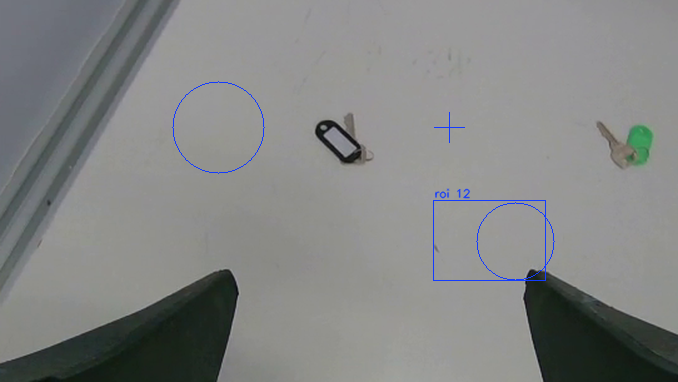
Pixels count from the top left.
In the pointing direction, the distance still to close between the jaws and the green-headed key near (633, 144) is 283 millimeters.
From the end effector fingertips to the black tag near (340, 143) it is 292 millimeters.
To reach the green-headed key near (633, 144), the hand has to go right.
